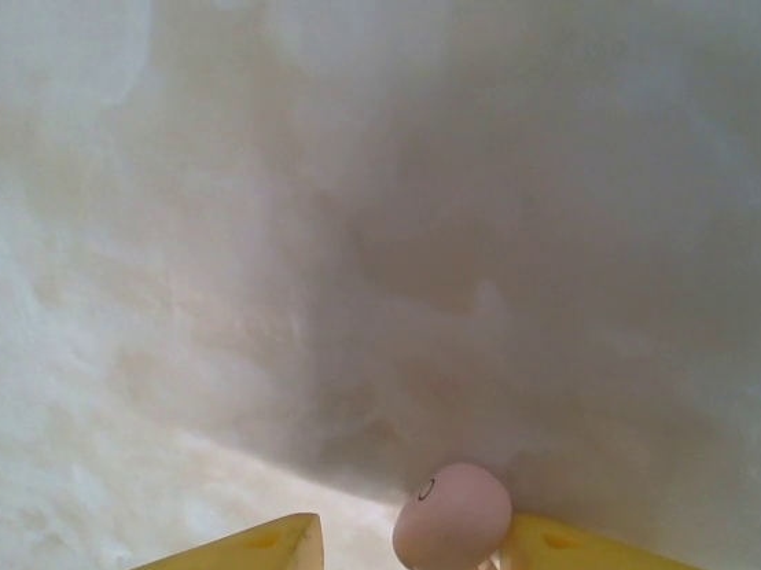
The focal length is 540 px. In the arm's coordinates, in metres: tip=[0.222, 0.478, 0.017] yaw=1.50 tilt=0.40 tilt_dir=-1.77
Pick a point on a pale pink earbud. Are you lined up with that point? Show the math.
Pale pink earbud: at (449, 519)
Spot straight below the gripper: (411, 539)
Error right in the picture ≈ 0.007 m
Error up in the picture ≈ 0.010 m
Picture right, in the arm's axes = (cos(yaw), sin(yaw)) = (cos(1.50), sin(1.50)) = (0.071, 0.997)
Picture up, in the arm's axes = (-sin(yaw), cos(yaw)) = (-0.997, 0.071)
Move = error right * picture right + error up * picture up = 0.007 * (0.071, 0.997) + 0.010 * (-0.997, 0.071) = (-0.009, 0.008) m
Goal = tip + move = (0.222, 0.478) + (-0.009, 0.008) = (0.213, 0.486) m
Length of the move = sqrt((-0.009)^2 + 0.008^2) = 0.012 m
Lined up (within 0.02 m)? 0.012 < 0.02, so yes
